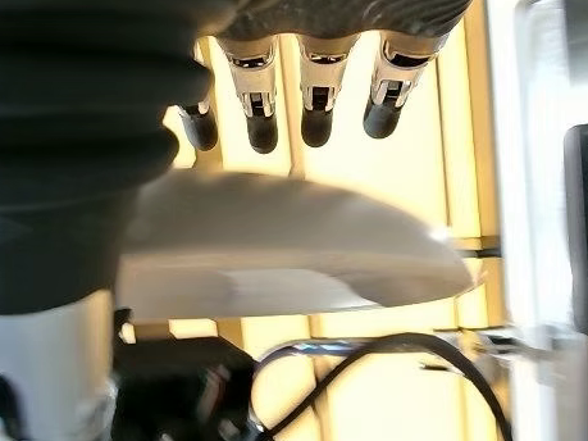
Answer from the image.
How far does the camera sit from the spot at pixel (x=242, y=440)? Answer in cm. About 12.7 cm
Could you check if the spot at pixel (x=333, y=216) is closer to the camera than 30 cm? Yes
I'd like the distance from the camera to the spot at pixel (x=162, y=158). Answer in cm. About 6.0 cm
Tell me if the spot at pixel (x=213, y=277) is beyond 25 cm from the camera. No
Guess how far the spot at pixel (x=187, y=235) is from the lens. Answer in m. About 0.093 m
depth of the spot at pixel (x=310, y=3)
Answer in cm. About 7.9 cm
